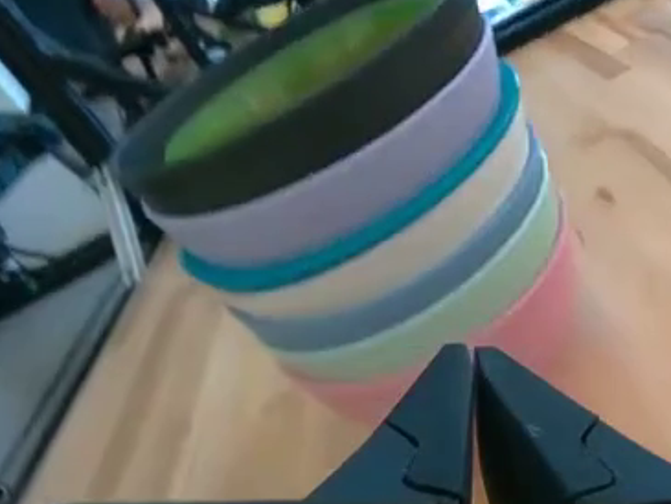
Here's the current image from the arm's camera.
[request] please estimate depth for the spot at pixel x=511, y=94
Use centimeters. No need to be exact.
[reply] It's 21 centimeters away.
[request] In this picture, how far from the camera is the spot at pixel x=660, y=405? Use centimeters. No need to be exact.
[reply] The camera is 22 centimeters from the spot at pixel x=660, y=405.
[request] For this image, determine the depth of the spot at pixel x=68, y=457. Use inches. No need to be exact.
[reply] 18 inches.
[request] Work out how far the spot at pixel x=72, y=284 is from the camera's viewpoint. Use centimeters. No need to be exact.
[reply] Somewhere near 83 centimeters.
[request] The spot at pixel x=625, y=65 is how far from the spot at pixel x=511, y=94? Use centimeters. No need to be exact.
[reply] Straight line: 36 centimeters.
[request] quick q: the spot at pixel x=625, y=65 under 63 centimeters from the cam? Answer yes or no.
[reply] Yes
